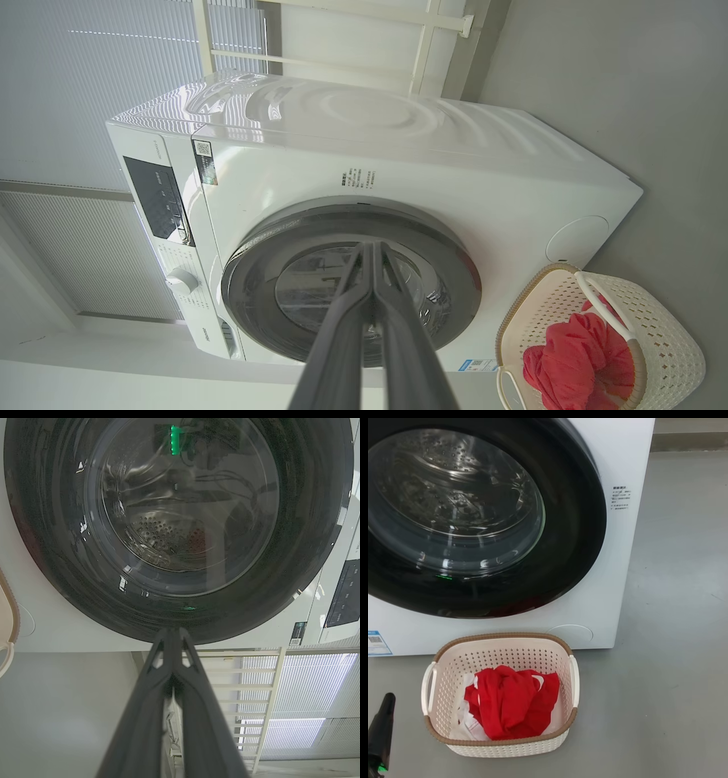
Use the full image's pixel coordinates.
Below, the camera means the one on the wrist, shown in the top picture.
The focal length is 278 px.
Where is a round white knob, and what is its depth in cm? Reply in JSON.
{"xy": [182, 281], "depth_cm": 51.9}
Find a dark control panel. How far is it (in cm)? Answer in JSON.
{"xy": [156, 197], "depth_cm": 42.7}
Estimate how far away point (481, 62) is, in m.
1.020
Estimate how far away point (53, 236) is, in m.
1.474
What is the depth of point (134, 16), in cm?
106.1
